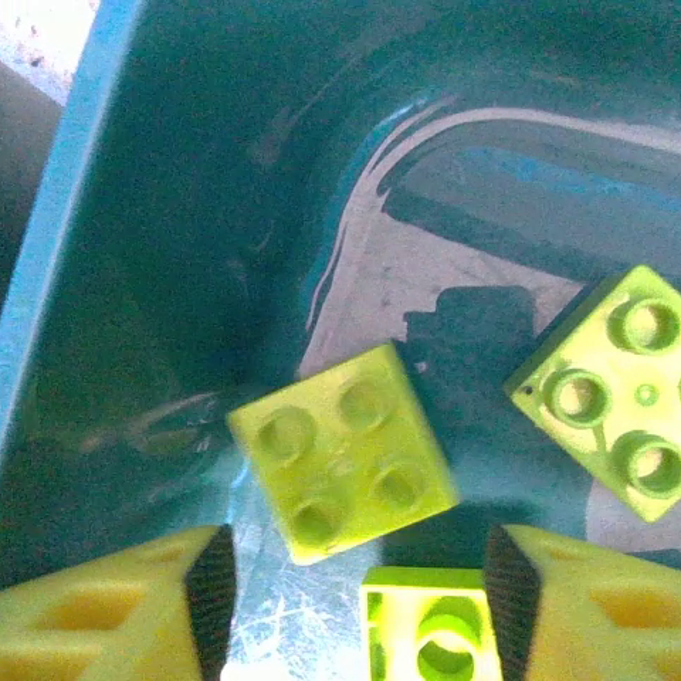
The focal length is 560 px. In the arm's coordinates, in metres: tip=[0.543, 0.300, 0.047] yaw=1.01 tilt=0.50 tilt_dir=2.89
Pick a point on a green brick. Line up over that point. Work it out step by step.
Green brick: at (429, 632)
Spot straight below the gripper: (368, 536)
Gap right in the image ~ 0.011 m
Gap up in the image ~ -0.019 m
Image right, in the arm's axes = (cos(yaw), sin(yaw)) = (cos(1.01), sin(1.01)) = (0.532, 0.847)
Image up, in the arm's axes = (-sin(yaw), cos(yaw)) = (-0.847, 0.532)
Move = gap right * image right + gap up * image up = 0.011 * (0.532, 0.847) + (-0.019) * (-0.847, 0.532) = (0.022, -0.001) m
Goal = tip + move = (0.543, 0.300) + (0.022, -0.001) = (0.565, 0.299) m
Distance to move = sqrt(0.022**2 + (-0.001)**2) = 0.022 m
Lined up before the move (within 0.02 m)? 0.022 >= 0.02, so no
